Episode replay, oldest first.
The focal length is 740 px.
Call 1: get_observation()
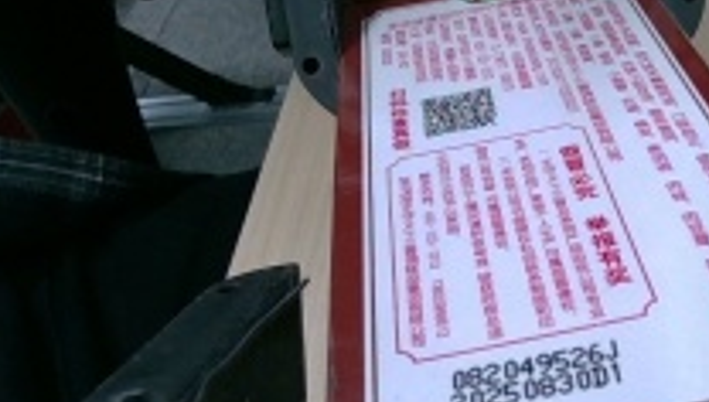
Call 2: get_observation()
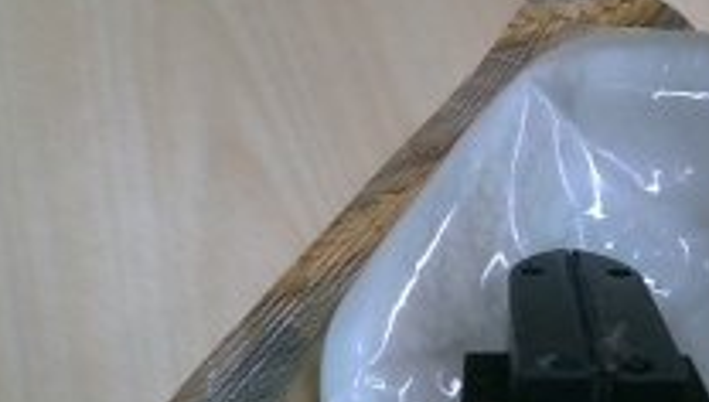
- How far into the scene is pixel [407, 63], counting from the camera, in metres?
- 0.155 m or so.
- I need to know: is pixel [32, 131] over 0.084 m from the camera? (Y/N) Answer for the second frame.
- Y.
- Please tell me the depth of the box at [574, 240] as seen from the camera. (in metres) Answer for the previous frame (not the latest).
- It's 0.072 m away.
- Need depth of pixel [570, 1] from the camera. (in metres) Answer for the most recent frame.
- The camera is 0.154 m from pixel [570, 1].
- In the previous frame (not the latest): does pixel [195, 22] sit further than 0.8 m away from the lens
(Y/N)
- Y.
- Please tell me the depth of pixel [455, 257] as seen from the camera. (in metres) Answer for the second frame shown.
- Looks like 0.117 m.
